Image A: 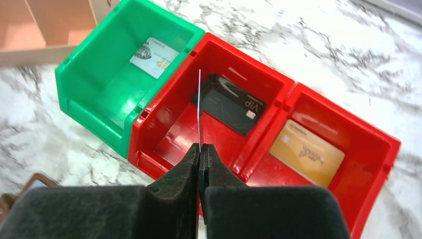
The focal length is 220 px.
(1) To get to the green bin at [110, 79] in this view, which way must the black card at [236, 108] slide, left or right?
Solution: Left.
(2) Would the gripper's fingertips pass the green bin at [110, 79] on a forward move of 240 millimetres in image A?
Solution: Yes.
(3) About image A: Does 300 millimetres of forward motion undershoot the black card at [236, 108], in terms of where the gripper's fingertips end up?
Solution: No.
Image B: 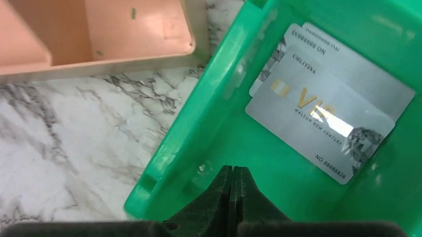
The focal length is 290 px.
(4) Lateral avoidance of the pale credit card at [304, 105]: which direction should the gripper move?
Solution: Left.
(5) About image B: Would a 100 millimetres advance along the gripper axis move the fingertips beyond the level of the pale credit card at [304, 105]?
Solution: Yes.
